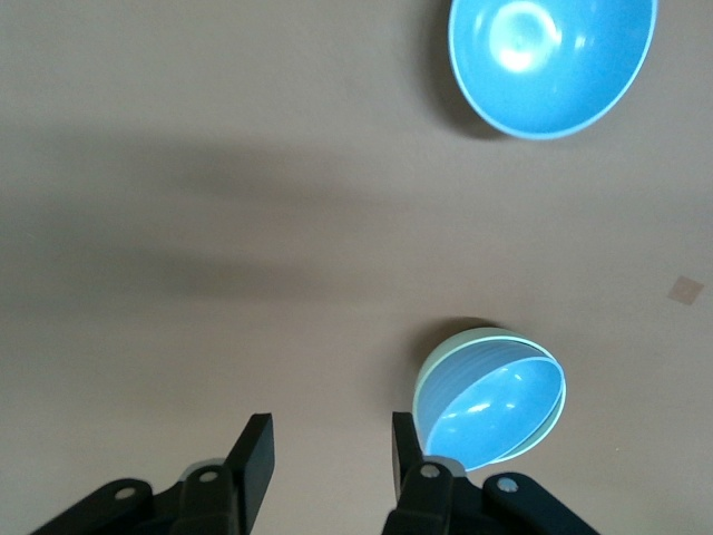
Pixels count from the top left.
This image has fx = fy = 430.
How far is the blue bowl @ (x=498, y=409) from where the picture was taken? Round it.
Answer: ~16 inches.
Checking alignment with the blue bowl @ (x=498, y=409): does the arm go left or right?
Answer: Right.
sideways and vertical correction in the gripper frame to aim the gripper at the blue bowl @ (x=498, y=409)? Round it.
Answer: 5 inches to the right / 3 inches down.
